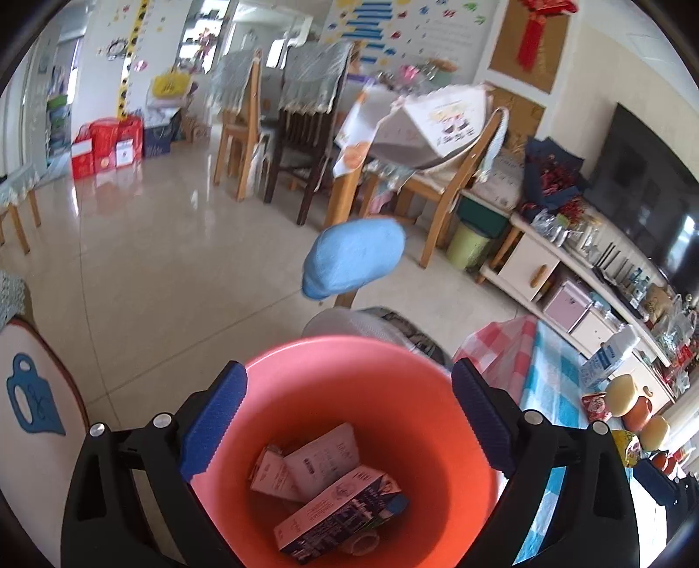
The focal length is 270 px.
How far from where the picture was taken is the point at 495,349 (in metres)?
0.52

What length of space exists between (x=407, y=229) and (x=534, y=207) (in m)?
0.83

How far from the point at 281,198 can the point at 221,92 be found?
801mm

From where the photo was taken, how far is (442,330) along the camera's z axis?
3.495ft

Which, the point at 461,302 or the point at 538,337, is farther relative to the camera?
the point at 461,302

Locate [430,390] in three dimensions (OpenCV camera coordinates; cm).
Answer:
(6.5, 8.3, 20.4)

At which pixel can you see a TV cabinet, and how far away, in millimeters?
[568,279], 1040 millimeters

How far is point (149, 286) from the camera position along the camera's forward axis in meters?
0.80

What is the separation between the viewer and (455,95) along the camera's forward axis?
0.77 meters

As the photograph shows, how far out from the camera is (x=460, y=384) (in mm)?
98

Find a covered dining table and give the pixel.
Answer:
[427,126]

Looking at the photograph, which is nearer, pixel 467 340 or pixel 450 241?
pixel 467 340

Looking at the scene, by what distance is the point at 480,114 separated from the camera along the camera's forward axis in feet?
2.73

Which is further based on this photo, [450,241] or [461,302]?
[450,241]

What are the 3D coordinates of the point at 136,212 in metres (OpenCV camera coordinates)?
(-1.235, -0.443, 1.130)

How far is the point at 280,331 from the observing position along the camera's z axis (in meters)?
0.85

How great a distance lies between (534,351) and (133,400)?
35.85 inches

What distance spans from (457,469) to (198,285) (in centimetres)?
98.2

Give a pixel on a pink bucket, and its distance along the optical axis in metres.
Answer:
[437,393], 0.201 metres

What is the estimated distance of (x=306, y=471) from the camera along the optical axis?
0.785ft

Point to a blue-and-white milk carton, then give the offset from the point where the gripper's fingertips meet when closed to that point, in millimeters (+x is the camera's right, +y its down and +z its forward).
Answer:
[345,511], offset (-5, 181, 65)

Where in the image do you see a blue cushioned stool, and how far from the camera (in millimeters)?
(353, 258), 451 millimeters
